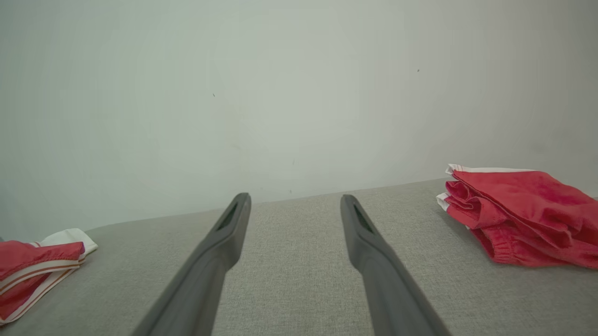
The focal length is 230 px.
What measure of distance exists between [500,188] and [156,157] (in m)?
0.857

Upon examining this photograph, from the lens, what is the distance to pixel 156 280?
0.337m

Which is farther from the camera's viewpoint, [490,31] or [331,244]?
[490,31]

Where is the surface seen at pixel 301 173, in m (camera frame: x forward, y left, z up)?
(0.716, -0.008, 0.040)

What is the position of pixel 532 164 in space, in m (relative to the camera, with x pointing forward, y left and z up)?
(0.642, -0.676, 0.064)

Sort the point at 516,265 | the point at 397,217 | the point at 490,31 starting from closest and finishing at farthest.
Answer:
1. the point at 516,265
2. the point at 397,217
3. the point at 490,31

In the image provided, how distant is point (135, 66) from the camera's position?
0.655m

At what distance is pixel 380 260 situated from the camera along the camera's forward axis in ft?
0.243

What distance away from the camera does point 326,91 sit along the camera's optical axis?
630 millimetres

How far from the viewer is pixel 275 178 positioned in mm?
730

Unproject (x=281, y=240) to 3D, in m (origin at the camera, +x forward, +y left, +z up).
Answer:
(0.345, 0.026, -0.080)

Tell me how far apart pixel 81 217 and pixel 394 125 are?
1170 millimetres

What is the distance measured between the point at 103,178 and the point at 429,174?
1083 mm

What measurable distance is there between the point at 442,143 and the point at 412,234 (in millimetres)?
473

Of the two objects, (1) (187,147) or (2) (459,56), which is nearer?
(2) (459,56)

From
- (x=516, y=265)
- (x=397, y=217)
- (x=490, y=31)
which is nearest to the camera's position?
(x=516, y=265)

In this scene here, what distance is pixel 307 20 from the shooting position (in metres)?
0.579

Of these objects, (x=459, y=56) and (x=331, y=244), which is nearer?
(x=331, y=244)

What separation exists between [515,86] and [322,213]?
63.8cm

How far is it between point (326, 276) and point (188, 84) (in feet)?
2.177

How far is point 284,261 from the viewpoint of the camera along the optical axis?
11.77 inches

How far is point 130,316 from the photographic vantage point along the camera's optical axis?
27.8 cm

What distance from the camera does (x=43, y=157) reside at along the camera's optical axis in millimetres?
790
